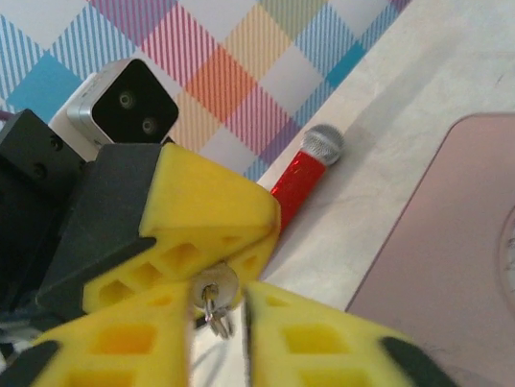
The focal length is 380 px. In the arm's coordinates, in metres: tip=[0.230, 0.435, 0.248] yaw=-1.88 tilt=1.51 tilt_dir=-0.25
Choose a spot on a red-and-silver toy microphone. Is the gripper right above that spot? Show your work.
Red-and-silver toy microphone: pixel (304, 171)
Going straight down, the gripper lands: below the image
Offset right in the image ~ -0.037 m
Offset up in the image ~ 0.308 m
Image right, in the arm's axes = (cos(yaw), sin(yaw)) = (cos(-1.88), sin(-1.88)) = (-0.304, -0.953)
Image up, in the arm's axes = (-sin(yaw), cos(yaw)) = (0.953, -0.304)
Move = offset right * image right + offset up * image up = -0.037 * (-0.304, -0.953) + 0.308 * (0.953, -0.304) = (0.305, -0.058) m
Target = tip + move = (0.230, 0.435) + (0.305, -0.058) = (0.535, 0.377) m
Distance to move = sqrt(0.305**2 + (-0.058)**2) = 0.310 m
Lined up (within 0.02 m)? 0.310 >= 0.02, so no
